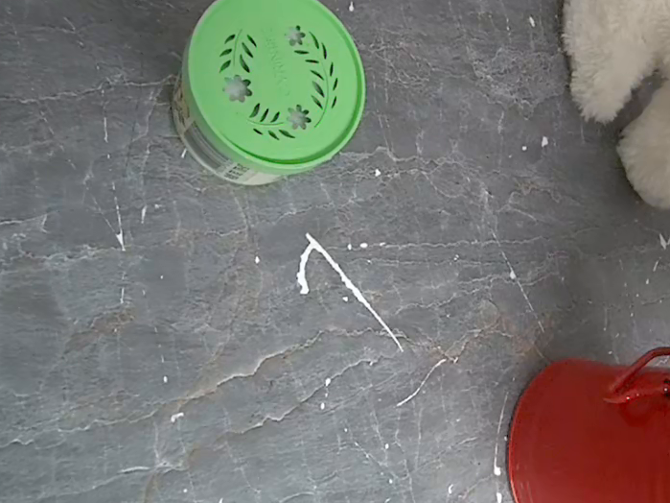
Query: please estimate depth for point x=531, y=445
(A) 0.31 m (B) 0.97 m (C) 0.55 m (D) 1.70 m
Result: (A)
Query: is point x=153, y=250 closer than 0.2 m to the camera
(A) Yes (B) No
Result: (B)
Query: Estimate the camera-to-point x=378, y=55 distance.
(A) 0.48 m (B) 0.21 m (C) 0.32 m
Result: (C)
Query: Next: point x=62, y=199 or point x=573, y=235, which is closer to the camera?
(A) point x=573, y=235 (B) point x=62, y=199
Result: (B)
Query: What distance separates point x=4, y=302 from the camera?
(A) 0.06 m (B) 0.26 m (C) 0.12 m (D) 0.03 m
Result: (B)
